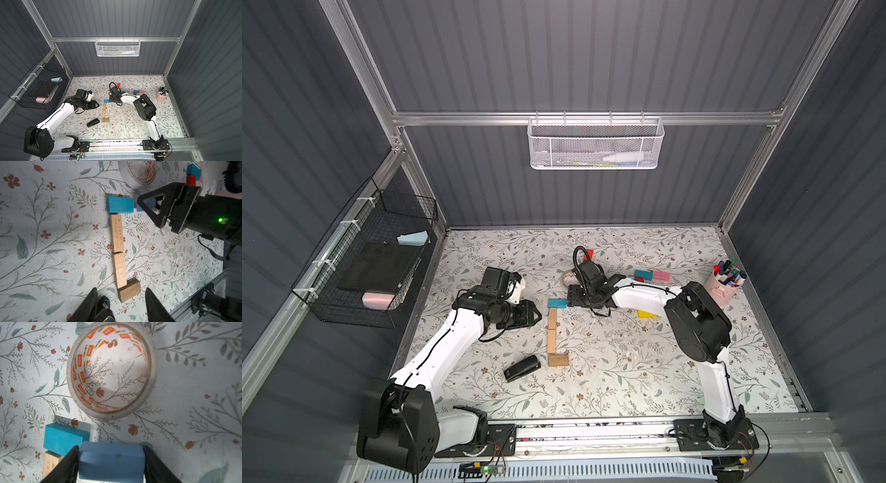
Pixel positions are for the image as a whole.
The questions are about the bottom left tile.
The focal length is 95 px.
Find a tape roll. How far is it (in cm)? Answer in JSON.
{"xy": [111, 369], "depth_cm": 11.5}
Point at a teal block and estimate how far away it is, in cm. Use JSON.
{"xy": [62, 439], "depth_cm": 11.9}
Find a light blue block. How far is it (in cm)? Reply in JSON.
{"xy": [111, 464], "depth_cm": 8.1}
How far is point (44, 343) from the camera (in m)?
0.151
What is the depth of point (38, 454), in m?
0.153
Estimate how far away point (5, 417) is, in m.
0.180
